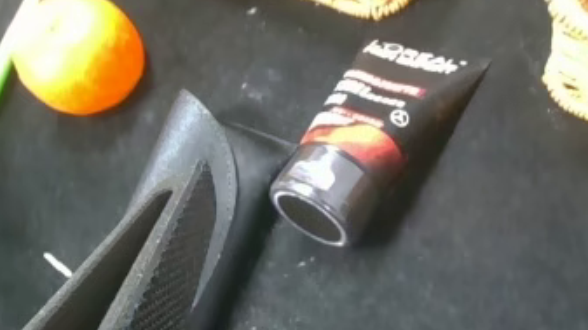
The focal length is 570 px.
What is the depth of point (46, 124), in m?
0.382
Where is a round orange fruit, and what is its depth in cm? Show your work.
Location: (79, 44)
Opposite edges: (41, 100), (115, 8)
Size in the image = √((115 - 41)² + (100 - 8)²) = 118 px
Actual size ≈ 7.2 cm
Distance from the camera = focal length · actual size / size in the image = 570 · 7.2 / 118 = 34.8 cm
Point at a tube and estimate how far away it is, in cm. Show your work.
Location: (402, 93)
Opposite edges: (306, 233), (430, 54)
Size in the image = √((430 - 306)² + (233 - 54)²) = 218 px
Actual size ≈ 12.1 cm
Distance from the camera = focal length · actual size / size in the image = 570 · 12.1 / 218 = 31.6 cm
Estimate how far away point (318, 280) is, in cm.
29.2
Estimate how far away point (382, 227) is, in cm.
29.3
